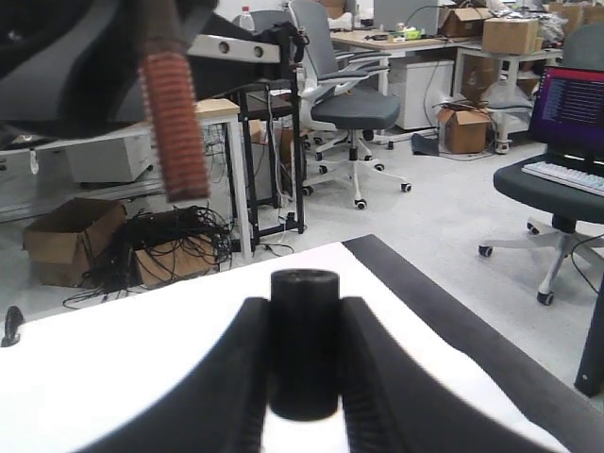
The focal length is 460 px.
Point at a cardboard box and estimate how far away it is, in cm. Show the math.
Position in the image: (466, 126)
Edge pixels: (441, 130), (486, 133)
Apparent span = sqrt((486 - 441)^2 + (133 - 130)^2) = 45 px
Actual span: about 32.7 cm
Depth = focal length * actual span / apparent span = 460 * 32.7 / 45 = 334.3 cm
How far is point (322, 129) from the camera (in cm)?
257.1
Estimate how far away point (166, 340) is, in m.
0.624
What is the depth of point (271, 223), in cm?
240.2
